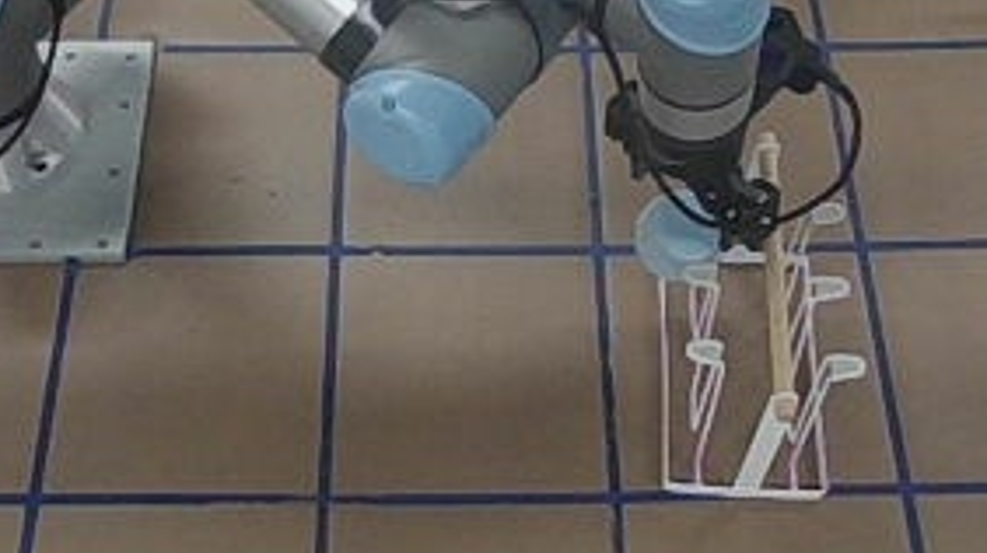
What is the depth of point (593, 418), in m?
1.096
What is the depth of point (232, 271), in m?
1.173
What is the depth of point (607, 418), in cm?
109.6
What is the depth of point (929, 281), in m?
1.157
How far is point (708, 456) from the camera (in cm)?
107.1
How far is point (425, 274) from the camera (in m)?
1.166
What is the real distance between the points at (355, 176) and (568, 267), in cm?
22.2
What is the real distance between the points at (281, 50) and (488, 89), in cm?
62.3
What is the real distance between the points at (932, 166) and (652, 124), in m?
0.488
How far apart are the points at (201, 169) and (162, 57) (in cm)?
14.6
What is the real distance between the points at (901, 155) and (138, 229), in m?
0.720
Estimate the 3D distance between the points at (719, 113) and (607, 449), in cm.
35.9
